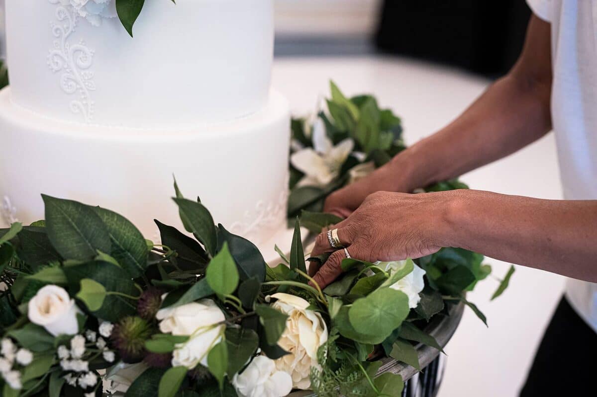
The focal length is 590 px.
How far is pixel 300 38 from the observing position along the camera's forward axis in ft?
20.3

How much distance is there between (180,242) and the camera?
2.68ft

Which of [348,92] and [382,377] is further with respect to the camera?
[348,92]

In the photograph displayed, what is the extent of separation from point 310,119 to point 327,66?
3649 millimetres

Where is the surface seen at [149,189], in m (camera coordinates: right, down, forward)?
(-0.24, -0.02, 0.96)

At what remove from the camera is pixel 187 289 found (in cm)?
73

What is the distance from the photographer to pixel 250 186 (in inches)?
41.8

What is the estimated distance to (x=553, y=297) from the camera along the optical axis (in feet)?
6.61

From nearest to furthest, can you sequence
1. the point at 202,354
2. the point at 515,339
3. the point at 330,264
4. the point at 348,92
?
the point at 202,354
the point at 330,264
the point at 515,339
the point at 348,92

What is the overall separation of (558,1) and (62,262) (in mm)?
879

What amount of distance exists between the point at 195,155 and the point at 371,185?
363 millimetres

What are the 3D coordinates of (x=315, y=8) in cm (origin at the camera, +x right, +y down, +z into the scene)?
(18, -202, 625)

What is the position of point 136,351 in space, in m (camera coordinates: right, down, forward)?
(-0.19, 0.18, 0.68)

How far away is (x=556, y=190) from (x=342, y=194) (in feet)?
6.42

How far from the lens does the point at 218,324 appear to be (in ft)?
2.26

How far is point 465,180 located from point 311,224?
1844mm

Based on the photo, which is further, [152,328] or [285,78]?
[285,78]

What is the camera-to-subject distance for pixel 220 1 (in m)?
0.92

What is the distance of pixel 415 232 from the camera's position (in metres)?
0.77

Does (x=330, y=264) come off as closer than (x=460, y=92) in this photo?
Yes

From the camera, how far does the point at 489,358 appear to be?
1.64 m

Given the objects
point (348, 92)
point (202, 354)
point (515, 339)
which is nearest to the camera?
point (202, 354)

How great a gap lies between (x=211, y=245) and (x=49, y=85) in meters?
0.42
